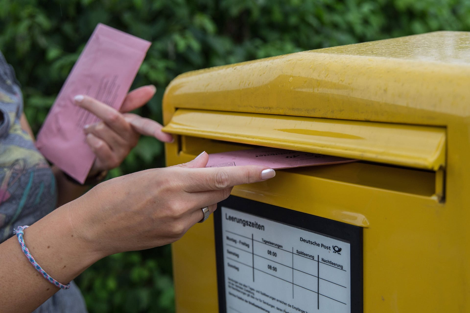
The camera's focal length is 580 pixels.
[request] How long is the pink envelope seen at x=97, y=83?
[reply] 0.203m
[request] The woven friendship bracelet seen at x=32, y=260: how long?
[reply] 0.072m
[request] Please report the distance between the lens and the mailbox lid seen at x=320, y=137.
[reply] 0.497m
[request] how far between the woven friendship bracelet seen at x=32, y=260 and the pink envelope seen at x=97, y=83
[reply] 0.305m
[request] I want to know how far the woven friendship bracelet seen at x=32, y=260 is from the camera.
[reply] 0.554m
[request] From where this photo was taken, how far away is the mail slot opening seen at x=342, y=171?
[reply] 0.517m
